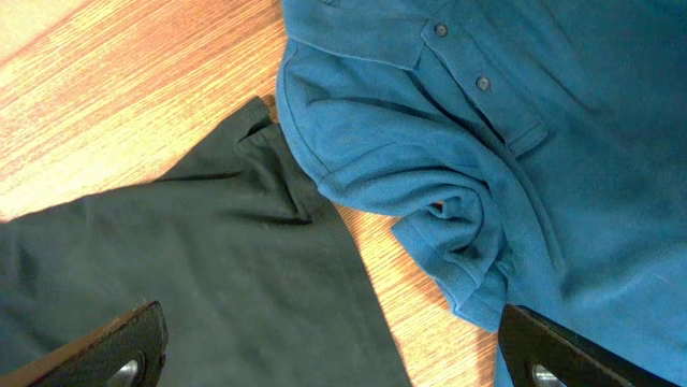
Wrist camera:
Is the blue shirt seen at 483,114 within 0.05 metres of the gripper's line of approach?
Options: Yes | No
No
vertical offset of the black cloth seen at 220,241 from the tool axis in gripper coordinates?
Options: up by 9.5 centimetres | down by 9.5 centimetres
down by 9.5 centimetres
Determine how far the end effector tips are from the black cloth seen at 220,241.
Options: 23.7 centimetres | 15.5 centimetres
23.7 centimetres
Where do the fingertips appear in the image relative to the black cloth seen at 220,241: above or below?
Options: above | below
below
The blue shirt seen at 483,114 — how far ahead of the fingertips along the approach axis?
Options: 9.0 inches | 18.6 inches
9.0 inches
